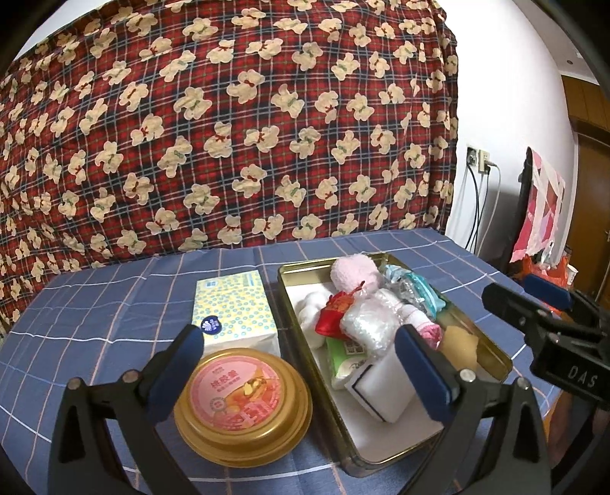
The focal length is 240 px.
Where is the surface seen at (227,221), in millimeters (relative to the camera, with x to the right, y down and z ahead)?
(-156, -85, 494)

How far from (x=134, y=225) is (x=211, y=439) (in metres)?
0.467

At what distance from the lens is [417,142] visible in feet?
1.741

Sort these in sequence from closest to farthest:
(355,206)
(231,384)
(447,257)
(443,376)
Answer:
(443,376) → (231,384) → (447,257) → (355,206)

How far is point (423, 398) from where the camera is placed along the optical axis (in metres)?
0.071

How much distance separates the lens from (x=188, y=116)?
0.350 m

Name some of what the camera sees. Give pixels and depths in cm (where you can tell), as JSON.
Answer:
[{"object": "red plaid bear-print cloth", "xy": [228, 133], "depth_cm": 39.7}, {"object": "white sponge block", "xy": [381, 388], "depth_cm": 16.1}, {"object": "yellow tissue pack", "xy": [233, 308], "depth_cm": 24.6}, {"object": "gold metal tray", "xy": [492, 354]}, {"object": "gold round tin", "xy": [242, 399], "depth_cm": 15.1}, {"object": "red pouch", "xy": [334, 313], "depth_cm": 21.7}]

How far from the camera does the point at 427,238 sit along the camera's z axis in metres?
0.580

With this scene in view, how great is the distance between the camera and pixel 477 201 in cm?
59.3

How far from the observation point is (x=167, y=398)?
6.6cm

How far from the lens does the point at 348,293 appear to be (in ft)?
1.025

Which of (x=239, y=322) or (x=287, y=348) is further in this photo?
(x=287, y=348)

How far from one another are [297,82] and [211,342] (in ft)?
1.627

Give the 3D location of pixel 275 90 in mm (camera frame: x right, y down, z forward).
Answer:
(-47, -345, 378)

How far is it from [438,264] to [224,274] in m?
0.448

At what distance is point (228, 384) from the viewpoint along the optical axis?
0.164m

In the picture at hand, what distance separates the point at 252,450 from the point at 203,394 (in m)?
0.059

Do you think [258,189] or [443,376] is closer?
[443,376]
